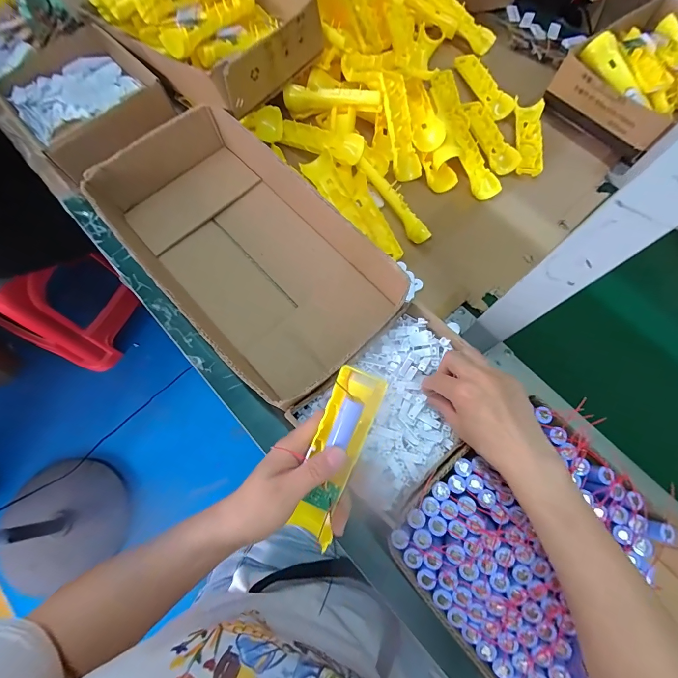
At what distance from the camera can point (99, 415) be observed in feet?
4.215

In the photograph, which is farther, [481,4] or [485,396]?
[481,4]

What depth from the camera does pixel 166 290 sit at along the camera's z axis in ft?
1.347

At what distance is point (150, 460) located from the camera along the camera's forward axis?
1151 millimetres

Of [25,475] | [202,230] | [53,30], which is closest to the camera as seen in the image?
[202,230]

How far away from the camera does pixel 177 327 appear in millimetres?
479

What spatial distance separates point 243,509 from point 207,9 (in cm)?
67.3

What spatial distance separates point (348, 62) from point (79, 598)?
74.5cm

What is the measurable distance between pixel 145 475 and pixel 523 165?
4.536 feet

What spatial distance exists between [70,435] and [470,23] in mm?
1686

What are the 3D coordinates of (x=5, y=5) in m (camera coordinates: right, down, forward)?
(-0.612, -0.611, 0.616)

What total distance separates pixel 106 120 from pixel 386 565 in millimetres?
756

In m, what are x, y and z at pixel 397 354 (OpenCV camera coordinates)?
(0.071, 0.019, 0.408)

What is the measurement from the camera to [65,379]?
3.988ft

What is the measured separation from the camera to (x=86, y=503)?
1.094m

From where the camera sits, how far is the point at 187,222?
20.15 inches

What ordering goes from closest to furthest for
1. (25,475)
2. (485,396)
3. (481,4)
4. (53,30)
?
(485,396)
(53,30)
(481,4)
(25,475)

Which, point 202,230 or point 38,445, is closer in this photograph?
point 202,230

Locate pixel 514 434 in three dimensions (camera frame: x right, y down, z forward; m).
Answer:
(0.159, 0.087, 0.305)

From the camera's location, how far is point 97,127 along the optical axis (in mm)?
521

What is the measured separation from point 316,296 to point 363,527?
31.3 cm

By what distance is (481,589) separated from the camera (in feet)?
1.063
